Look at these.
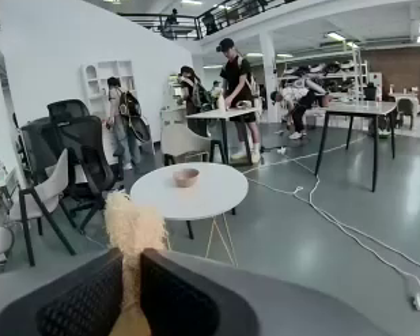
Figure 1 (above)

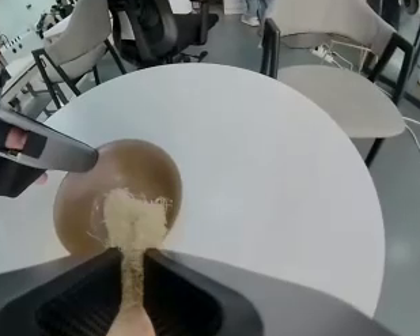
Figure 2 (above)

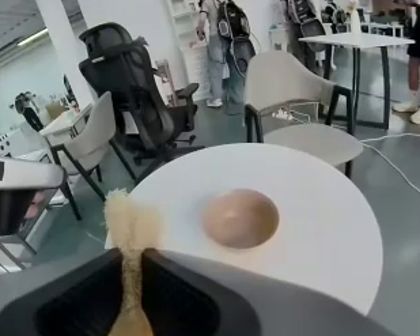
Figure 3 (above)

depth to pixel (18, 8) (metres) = 1.9
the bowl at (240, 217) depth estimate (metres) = 0.4
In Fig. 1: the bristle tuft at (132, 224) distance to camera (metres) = 0.1
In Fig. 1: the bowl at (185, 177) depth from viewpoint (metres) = 0.9
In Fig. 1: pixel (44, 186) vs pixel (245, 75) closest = pixel (44, 186)
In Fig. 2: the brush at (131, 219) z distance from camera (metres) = 0.1
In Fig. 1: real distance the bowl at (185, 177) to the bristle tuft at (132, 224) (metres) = 0.8
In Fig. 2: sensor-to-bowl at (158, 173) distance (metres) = 0.2
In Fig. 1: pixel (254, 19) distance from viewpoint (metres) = 4.5
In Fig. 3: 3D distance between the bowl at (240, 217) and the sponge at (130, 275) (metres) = 0.3
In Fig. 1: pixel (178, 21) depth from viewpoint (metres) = 5.5
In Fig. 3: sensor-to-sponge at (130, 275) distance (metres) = 0.1
